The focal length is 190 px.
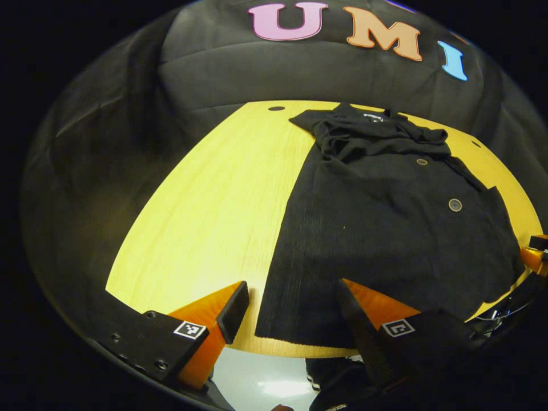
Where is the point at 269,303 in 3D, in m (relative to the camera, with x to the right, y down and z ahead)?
(-0.006, 0.093, 0.130)

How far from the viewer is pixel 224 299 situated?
10.7 cm

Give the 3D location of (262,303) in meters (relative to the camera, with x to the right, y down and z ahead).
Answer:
(-0.011, 0.093, 0.132)

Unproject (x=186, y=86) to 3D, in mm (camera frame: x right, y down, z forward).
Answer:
(-427, -623, 589)

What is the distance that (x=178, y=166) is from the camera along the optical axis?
0.988 feet

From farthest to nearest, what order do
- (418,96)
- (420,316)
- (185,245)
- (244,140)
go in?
(418,96) > (244,140) > (185,245) > (420,316)

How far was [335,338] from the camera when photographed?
0.098 m

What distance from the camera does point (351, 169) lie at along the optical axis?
22.9cm

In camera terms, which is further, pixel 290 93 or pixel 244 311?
pixel 290 93

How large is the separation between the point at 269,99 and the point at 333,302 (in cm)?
78.3

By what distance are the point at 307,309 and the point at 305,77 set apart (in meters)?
0.794

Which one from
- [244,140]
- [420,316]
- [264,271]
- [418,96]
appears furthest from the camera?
[418,96]

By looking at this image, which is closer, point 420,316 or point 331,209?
point 420,316

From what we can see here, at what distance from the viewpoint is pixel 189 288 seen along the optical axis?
0.148m

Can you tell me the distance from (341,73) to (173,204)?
75.2 centimetres

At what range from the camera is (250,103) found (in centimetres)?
58.1

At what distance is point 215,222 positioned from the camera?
0.666 feet

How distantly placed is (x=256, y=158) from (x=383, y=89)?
68.3 cm

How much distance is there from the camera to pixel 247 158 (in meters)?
0.292

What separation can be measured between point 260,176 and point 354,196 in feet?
0.436

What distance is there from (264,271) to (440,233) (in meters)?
0.205

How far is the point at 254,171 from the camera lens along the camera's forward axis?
263mm

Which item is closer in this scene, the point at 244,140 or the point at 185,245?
the point at 185,245
